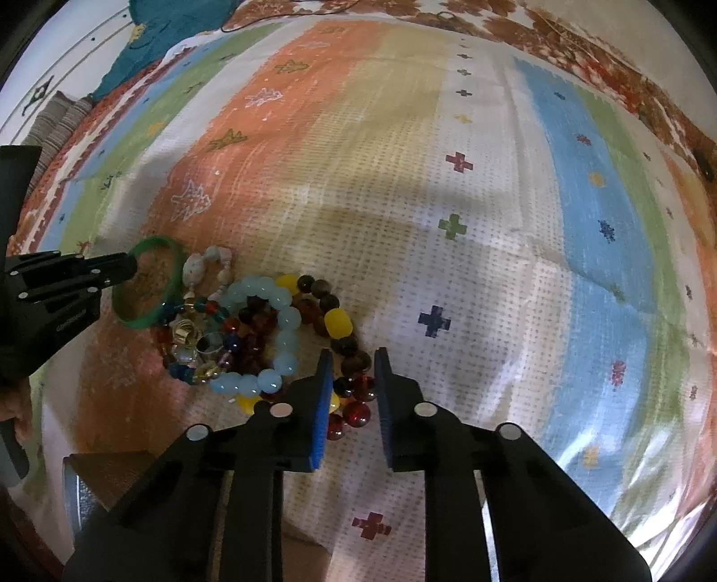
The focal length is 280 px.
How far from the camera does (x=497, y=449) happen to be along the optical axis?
62 mm

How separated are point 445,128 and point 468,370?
0.584ft

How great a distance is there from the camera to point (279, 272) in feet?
0.497

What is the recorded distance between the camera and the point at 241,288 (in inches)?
5.61

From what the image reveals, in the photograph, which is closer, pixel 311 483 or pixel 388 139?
pixel 311 483

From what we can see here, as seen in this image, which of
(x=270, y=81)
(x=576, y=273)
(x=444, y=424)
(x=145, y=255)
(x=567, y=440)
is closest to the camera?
(x=444, y=424)

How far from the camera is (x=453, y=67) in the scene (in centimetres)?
22.2

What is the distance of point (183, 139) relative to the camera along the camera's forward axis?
19.9cm

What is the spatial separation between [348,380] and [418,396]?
0.045 metres

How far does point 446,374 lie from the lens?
128 millimetres

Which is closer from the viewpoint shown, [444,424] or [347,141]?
[444,424]

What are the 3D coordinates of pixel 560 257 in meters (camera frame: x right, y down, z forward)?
(0.133, -0.023, 0.144)

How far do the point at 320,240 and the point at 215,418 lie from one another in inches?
4.69

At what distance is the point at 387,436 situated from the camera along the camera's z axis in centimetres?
7.2

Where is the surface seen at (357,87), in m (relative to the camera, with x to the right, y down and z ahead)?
(-0.001, -0.193, 0.206)

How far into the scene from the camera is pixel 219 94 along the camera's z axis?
0.722 ft

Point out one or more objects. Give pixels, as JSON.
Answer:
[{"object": "pale blue bead bracelet", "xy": [282, 314]}, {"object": "white stone bracelet", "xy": [197, 269]}]

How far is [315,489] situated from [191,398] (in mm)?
87
